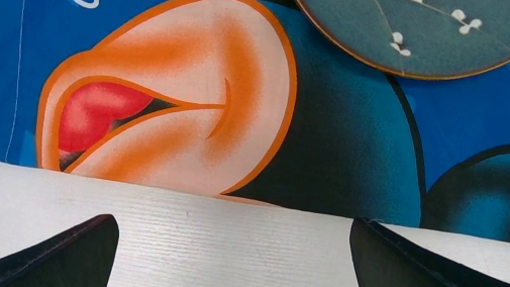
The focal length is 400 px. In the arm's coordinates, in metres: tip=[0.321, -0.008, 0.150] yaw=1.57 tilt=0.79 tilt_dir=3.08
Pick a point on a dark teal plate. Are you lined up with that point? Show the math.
Dark teal plate: at (419, 3)
Going straight down, the gripper lands at: (230, 185)
Error right in the picture ~ 0.125 m
Error up in the picture ~ 0.121 m
Picture right, in the arm's axes = (cos(yaw), sin(yaw)) = (cos(1.57), sin(1.57)) = (0.001, 1.000)
Picture up, in the arm's axes = (-sin(yaw), cos(yaw)) = (-1.000, 0.001)
Move = error right * picture right + error up * picture up = 0.125 * (0.001, 1.000) + 0.121 * (-1.000, 0.001) = (-0.121, 0.125) m
New position = tip + move = (0.321, -0.008) + (-0.121, 0.125) = (0.200, 0.117) m
Distance to move = sqrt((-0.121)**2 + 0.125**2) = 0.174 m
Lined up (within 0.02 m)? 0.174 >= 0.02, so no
